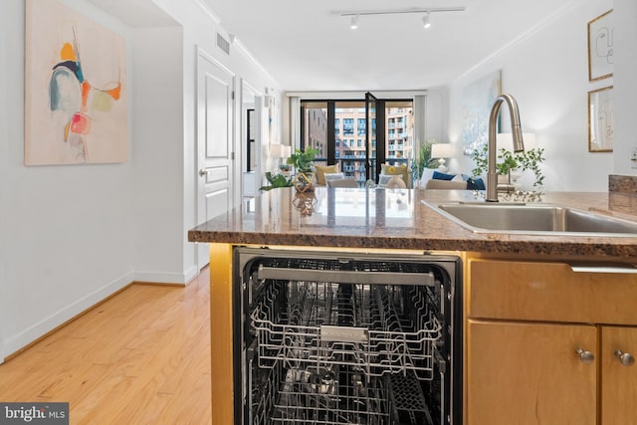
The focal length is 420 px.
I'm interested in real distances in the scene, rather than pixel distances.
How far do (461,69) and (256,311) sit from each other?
6.38 meters

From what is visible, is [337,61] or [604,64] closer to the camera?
[604,64]

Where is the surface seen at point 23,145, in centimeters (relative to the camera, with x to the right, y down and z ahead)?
(-160, -36, 229)

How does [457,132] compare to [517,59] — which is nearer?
[517,59]

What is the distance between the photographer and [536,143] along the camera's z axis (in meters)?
4.48

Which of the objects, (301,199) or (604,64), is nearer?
(301,199)

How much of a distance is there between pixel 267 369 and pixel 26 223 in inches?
76.9

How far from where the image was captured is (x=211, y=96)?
402cm

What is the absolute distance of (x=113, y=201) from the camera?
3.24 meters

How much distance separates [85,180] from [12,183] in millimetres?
646

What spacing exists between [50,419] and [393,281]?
1632mm

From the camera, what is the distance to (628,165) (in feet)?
6.04

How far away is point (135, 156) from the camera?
11.4 ft

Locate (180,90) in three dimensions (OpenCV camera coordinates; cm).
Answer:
(-111, -99, 339)

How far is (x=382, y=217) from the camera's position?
115 centimetres

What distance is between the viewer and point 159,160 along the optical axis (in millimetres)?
3461

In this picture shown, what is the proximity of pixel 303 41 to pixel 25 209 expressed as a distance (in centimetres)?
357

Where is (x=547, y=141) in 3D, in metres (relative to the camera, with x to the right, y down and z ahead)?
(2.35, -0.72, 4.31)

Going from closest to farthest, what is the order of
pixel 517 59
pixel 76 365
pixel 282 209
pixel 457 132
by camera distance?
pixel 282 209, pixel 76 365, pixel 517 59, pixel 457 132

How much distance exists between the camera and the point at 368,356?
95 centimetres

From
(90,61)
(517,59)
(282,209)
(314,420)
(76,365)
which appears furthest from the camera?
(517,59)

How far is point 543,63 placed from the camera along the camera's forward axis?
4.36 m

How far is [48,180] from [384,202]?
2.08 m
